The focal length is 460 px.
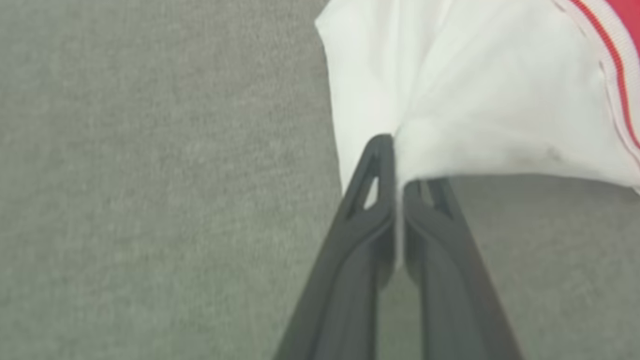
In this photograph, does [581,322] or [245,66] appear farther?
[245,66]

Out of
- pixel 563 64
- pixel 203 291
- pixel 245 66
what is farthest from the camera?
pixel 245 66

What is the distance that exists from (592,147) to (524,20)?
0.046 m

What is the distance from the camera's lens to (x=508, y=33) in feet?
0.426

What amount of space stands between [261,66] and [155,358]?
113mm

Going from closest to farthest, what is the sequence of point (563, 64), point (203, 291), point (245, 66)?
point (563, 64)
point (203, 291)
point (245, 66)

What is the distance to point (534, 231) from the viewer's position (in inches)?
5.78

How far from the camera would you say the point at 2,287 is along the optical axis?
6.72 inches

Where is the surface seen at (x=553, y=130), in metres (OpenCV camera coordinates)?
(0.069, -0.014, 0.126)

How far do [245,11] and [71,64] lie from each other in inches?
3.07

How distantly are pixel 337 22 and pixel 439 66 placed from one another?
0.160 ft

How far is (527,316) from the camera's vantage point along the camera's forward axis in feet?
0.448

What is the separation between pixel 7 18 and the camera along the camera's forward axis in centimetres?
24.8

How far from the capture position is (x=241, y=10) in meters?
0.222

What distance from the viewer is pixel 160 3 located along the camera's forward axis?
23.4cm

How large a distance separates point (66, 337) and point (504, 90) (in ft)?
0.493

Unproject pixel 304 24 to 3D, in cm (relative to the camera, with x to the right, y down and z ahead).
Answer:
(-0.8, -7.2, 21.0)

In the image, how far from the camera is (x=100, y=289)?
16.4 cm

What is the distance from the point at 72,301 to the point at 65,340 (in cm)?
1.2

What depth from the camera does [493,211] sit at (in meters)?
0.152

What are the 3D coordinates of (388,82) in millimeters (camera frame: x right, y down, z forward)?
(20, -30, 136)

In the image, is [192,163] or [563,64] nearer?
[563,64]
